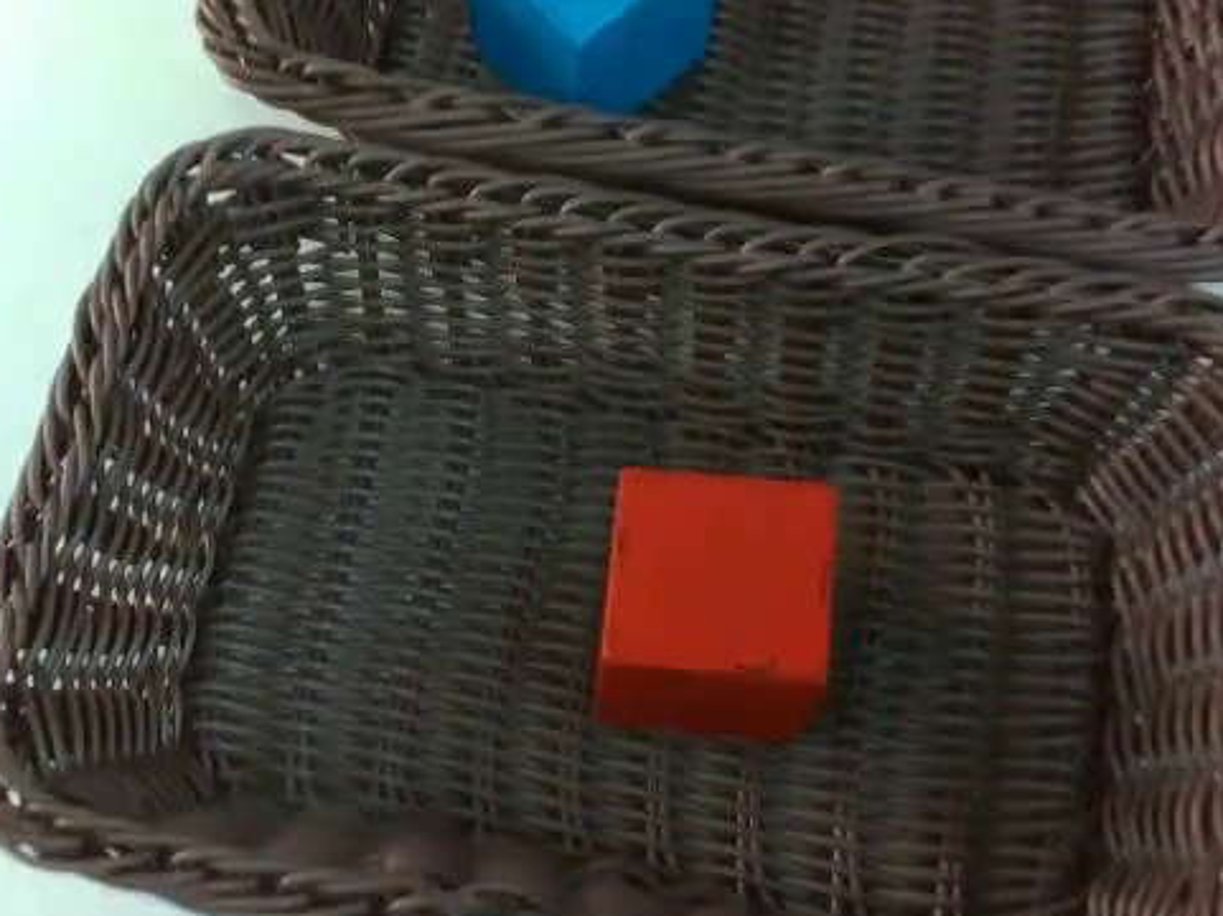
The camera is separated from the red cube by 341 mm.
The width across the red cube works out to 50 mm.
